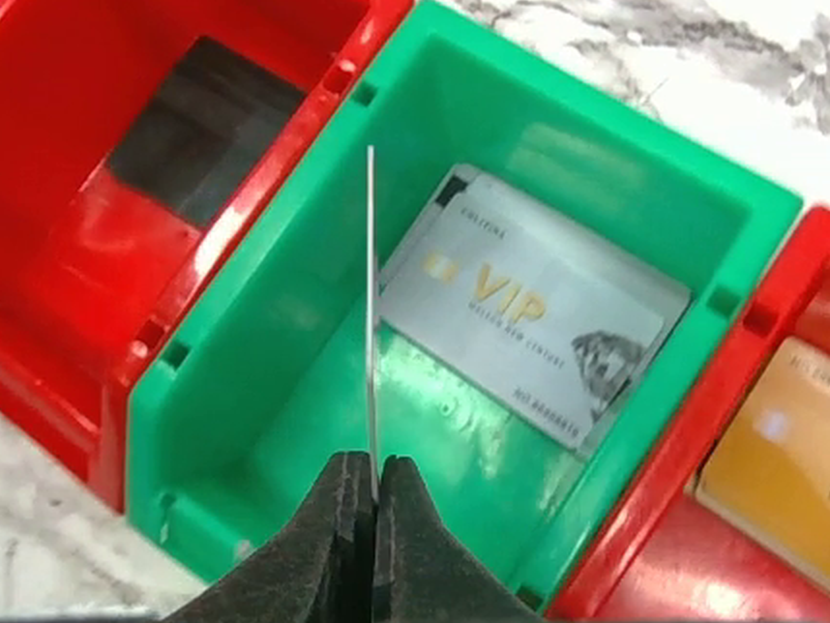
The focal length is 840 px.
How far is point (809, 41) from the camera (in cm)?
30.0
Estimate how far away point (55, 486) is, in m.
0.308
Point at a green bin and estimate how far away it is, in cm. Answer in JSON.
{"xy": [248, 399], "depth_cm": 27.1}
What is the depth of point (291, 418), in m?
0.297
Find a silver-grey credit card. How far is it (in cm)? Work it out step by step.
Pixel: (515, 295)
Edge pixels: (472, 382), (575, 225)
Apparent span = √((575 - 472)² + (382 - 225)²) = 188 px
True span ≈ 6.5 cm
Distance = focal length · true span / apparent span = 840 · 6.5 / 188 = 29.0 cm
